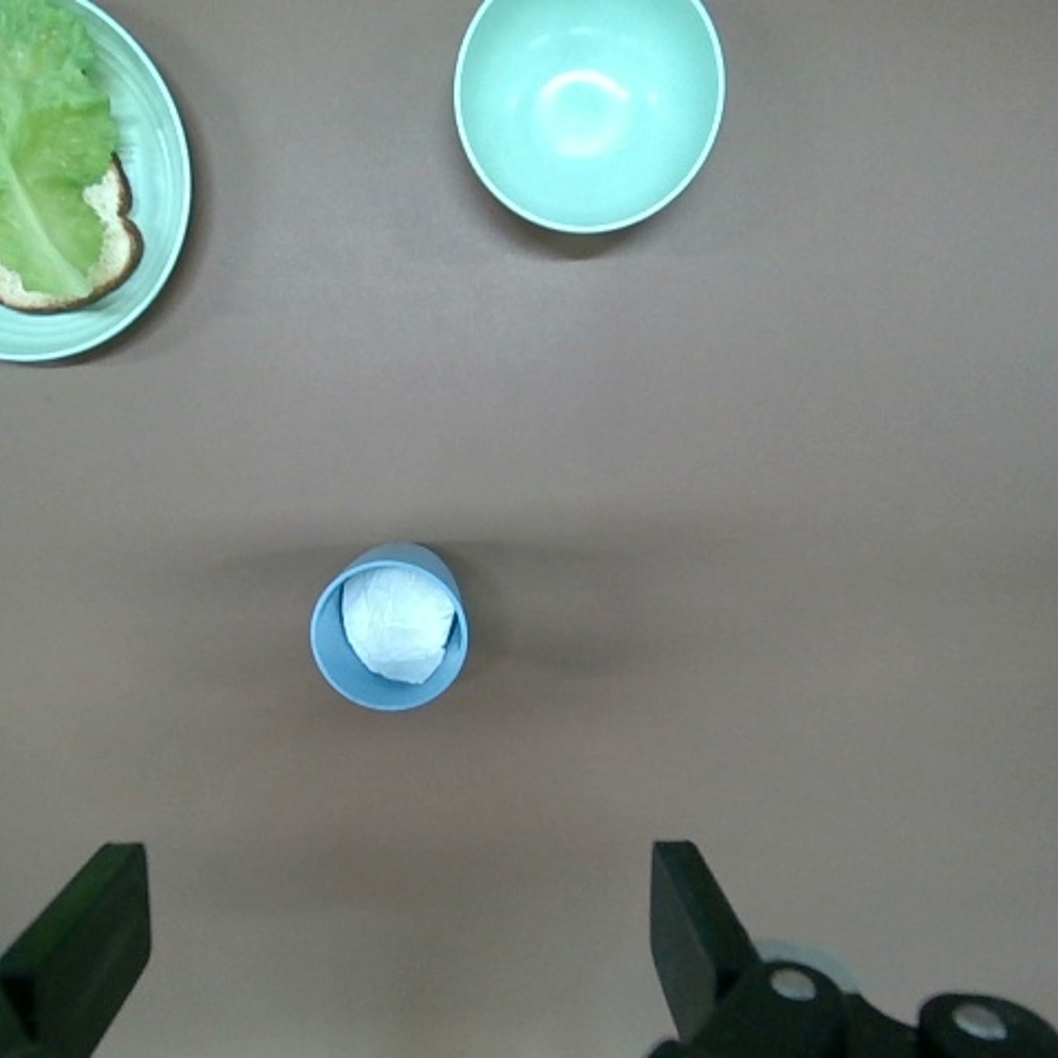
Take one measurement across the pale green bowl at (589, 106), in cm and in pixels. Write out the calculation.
Actual span ≈ 13.4 cm
Opposite edges: (455, 117), (721, 117)
Span in the image = 721 - 455 = 266 px
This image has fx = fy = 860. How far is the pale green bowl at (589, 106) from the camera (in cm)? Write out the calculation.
Depth = focal length · actual span / span in the image = 860 · 13.4 / 266 = 43.3 cm
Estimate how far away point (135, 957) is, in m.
0.146
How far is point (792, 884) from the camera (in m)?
0.573
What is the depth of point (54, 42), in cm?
44.3
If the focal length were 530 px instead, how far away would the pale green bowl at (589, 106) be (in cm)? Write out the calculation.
Depth = focal length · actual span / span in the image = 530 · 13.4 / 266 = 26.7 cm
